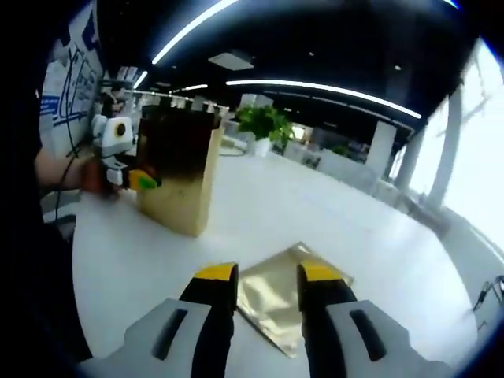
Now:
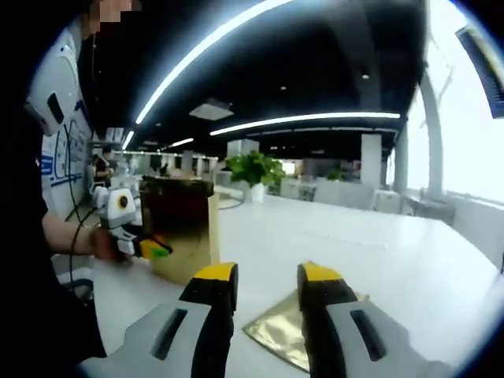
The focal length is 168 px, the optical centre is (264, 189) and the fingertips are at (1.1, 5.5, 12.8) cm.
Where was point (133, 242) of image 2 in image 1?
[122, 171]
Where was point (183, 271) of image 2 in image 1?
[171, 209]
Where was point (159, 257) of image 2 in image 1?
[147, 189]
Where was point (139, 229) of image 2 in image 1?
[132, 159]
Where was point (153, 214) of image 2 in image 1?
[150, 144]
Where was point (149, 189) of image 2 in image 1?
[150, 116]
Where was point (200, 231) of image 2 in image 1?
[195, 171]
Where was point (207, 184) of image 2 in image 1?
[211, 116]
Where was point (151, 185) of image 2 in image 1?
[153, 111]
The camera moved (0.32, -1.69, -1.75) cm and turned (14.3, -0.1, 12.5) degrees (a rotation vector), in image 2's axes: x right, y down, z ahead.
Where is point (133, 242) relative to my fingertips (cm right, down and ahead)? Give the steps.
Same point in image 1: (122, 171)
Lens distortion: large, but it mostly cancels out here
With the camera's turn undone = (122, 171) rotated by (-14.3, 0.1, -12.5) degrees = (123, 245)
Disparity in x = 123 − 133 = -10 px
Pixels from centre = 123 − 264 = -141 px
Depth = (focal length × move right − pixels from centre × move ahead) / disparity = (168 × 0.32 − (-141) × (-1.75)) / (-10) = (53.76 − 246.75) / (-10) = -192.99 / (-10) = 19.3 cm
Right of the camera ≈ -20.5 cm
Down from the camera ≈ 8.4 cm
From the fingertips = (right, down, depth) − fingertips = (-20.5, 8.4, 19.3) − (1.1, 5.5, 12.8) = (-21.6, 2.9, 6.5) cm
If I closed now, would that point be between the fingertips? no
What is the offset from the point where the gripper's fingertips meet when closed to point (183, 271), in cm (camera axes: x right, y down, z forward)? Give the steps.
Same point in image 1: (171, 209)
Lens distortion: too large to triangulate
Depth by eye ≈ 21.3 cm
Right of the camera ≈ -12.5 cm
Down from the camera ≈ 12.5 cm
From the fingertips = (right, down, depth) − fingertips = (-12.5, 12.5, 21.3) − (1.1, 5.5, 12.8) = (-13.6, 7.0, 8.5) cm
If I closed now, would that point be between the fingertips? no
